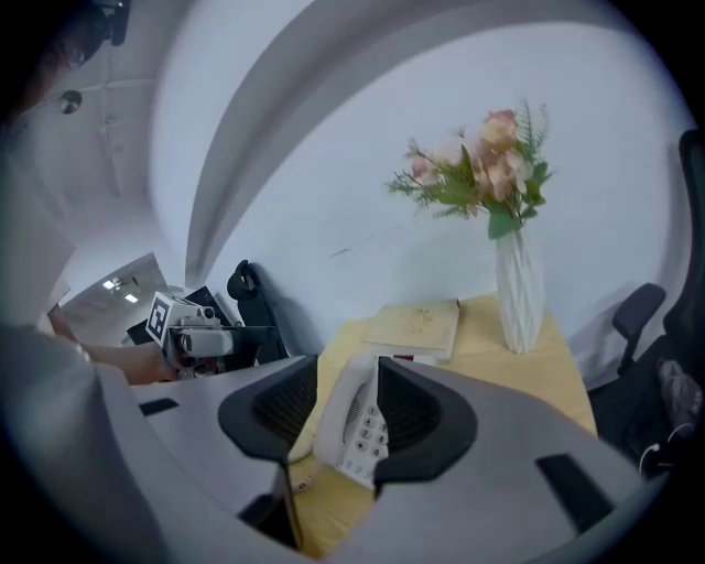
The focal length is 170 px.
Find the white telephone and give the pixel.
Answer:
[358, 440]

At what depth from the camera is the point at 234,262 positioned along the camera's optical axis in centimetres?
91.0

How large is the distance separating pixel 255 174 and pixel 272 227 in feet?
0.719

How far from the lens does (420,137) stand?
0.917ft

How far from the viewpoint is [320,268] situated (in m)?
0.589

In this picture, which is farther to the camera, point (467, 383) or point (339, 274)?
point (339, 274)

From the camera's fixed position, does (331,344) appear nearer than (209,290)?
Yes

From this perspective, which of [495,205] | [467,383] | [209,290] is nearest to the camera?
[467,383]

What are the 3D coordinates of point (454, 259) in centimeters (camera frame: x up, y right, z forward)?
(4.8, 25.1, 37.1)

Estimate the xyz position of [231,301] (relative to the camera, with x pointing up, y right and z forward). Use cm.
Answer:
(-19.7, -105.1, 126.4)

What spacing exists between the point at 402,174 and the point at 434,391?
0.407 metres

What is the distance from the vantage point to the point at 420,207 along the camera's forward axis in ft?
1.167

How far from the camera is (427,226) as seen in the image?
36.7 cm

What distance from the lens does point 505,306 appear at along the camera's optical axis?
0.640 ft

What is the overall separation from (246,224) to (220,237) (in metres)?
0.373

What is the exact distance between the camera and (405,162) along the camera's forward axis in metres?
0.320

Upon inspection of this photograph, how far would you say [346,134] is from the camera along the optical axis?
0.339 m

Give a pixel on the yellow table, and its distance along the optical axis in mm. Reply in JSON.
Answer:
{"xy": [479, 358], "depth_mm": 247}

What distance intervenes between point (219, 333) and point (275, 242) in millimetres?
546
